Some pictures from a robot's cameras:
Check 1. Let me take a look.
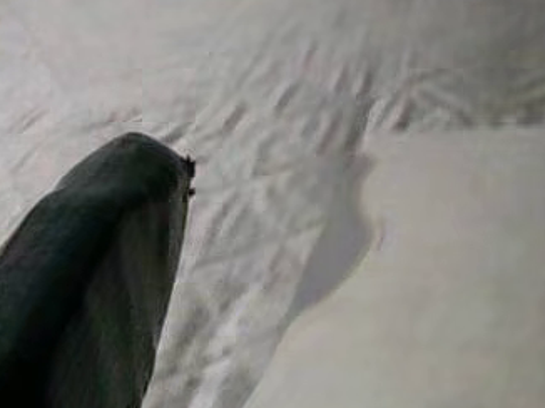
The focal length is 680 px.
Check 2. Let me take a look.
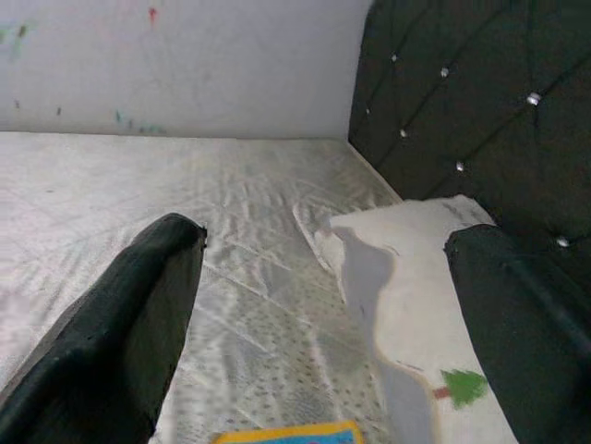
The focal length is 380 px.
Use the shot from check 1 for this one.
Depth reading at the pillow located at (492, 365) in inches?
13.2
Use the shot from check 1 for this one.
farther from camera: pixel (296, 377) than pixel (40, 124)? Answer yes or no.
no
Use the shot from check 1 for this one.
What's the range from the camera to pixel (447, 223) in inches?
17.2
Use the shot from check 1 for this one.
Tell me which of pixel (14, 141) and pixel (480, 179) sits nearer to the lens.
pixel (480, 179)
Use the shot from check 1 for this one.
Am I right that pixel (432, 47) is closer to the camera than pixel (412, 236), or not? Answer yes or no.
no
